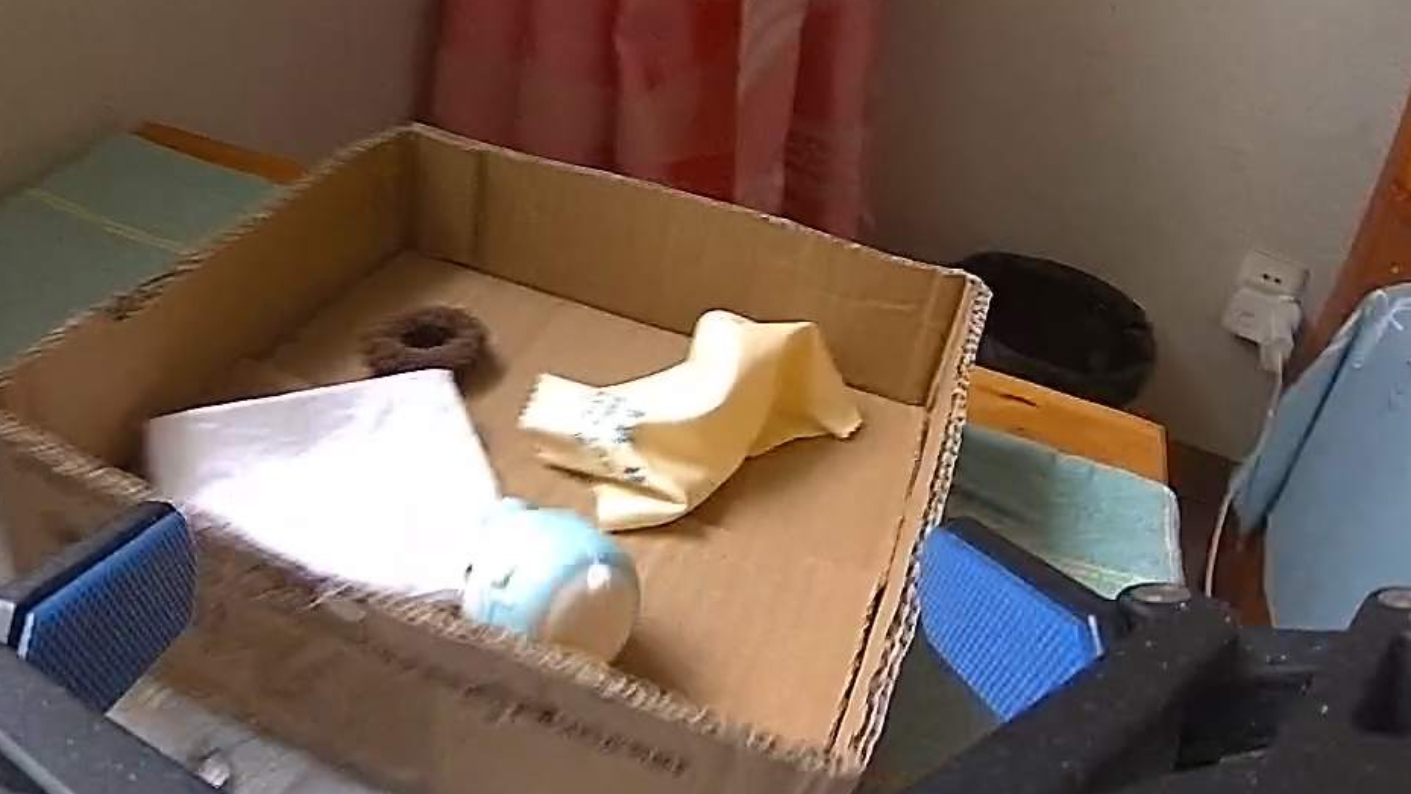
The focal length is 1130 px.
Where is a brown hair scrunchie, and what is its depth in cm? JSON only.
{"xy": [434, 337], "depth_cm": 43.6}
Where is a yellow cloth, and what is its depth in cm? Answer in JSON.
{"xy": [662, 439], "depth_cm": 37.2}
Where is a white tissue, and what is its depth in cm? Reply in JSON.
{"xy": [358, 480], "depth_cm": 35.6}
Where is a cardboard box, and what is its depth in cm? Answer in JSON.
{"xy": [747, 693], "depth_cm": 30.2}
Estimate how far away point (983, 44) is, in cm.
118.1
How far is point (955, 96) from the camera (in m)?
1.216
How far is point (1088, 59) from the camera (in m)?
1.142
